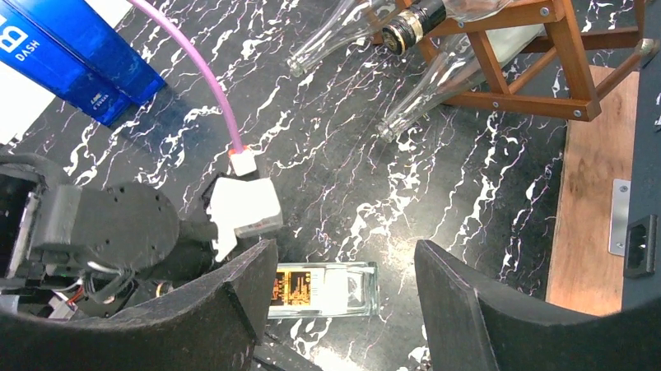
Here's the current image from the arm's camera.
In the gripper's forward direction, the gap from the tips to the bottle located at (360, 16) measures 42 cm.
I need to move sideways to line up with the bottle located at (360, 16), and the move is 2 cm right.
